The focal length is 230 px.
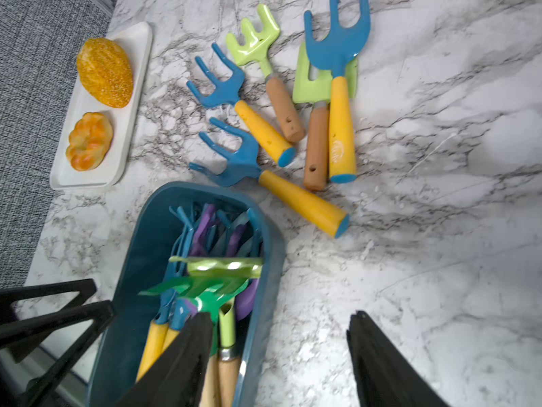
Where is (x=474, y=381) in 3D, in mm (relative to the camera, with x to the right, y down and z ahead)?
(149, 121, 164)

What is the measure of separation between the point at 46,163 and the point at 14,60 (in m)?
0.206

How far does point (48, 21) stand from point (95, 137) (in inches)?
14.44

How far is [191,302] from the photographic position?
0.682ft

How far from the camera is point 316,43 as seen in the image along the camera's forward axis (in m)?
0.264

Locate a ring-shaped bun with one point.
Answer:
(89, 141)

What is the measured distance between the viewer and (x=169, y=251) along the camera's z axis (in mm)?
269

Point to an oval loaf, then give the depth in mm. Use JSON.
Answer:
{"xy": [104, 72], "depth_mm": 413}

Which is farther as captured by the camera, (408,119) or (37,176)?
(37,176)

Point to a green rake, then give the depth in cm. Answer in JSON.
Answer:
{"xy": [209, 287], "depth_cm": 19.4}

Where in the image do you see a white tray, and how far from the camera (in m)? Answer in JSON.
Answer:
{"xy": [68, 179], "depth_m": 0.471}

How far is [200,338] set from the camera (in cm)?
8.8

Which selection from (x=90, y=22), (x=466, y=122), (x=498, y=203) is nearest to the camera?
(x=498, y=203)

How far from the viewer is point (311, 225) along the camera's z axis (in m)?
0.241

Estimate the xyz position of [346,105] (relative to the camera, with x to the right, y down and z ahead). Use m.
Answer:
(0.079, -0.095, 0.231)

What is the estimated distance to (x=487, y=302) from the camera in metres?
0.169

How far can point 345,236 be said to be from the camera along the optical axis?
0.733 ft

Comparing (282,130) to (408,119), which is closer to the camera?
(408,119)

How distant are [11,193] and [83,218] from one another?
23.0 centimetres

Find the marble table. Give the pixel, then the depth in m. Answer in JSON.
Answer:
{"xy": [455, 211], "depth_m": 0.188}

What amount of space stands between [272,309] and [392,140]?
196 millimetres

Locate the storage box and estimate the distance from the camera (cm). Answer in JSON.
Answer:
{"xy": [132, 253], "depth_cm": 24.5}

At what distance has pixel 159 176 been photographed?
364 mm
